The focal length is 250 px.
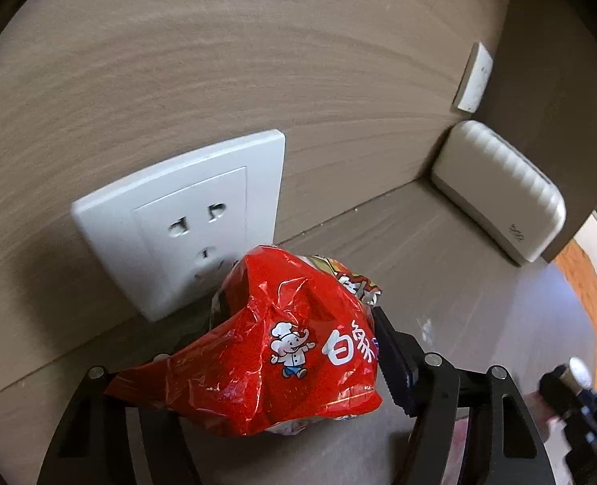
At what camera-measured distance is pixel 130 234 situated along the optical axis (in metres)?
0.07

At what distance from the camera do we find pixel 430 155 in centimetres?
24.0

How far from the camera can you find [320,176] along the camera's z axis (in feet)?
0.47

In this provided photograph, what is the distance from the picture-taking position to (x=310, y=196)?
149 mm

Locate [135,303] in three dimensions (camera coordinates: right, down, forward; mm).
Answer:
(-78, 28, 96)

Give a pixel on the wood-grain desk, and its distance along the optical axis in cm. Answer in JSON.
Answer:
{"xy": [474, 272], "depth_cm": 18.0}

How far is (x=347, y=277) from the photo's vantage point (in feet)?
0.40

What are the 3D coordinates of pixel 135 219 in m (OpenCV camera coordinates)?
(-0.056, -0.009, 0.071)

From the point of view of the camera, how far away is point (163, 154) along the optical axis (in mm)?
72

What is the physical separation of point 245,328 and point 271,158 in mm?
68

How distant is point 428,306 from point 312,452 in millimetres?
120

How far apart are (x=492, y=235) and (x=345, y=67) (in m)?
0.24

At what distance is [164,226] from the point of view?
8.2 cm

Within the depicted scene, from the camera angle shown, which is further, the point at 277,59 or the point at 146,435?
the point at 277,59

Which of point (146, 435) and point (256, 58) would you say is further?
point (256, 58)

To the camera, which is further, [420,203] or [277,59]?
[420,203]

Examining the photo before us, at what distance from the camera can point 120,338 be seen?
4.13 inches

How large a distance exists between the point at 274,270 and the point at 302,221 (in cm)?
8.3

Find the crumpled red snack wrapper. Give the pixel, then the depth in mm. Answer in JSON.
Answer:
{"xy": [279, 352], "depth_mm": 64}
